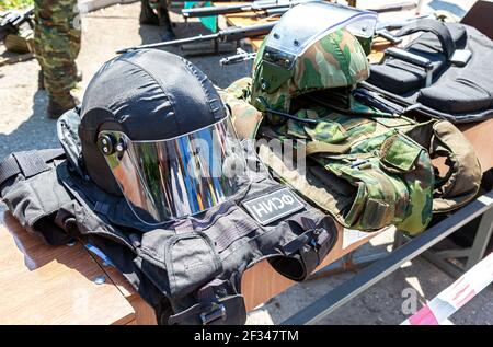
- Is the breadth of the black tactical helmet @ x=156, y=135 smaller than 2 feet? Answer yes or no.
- Yes
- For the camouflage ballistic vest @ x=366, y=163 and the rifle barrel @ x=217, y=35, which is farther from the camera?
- The rifle barrel
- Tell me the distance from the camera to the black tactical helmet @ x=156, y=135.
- About 4.0 feet
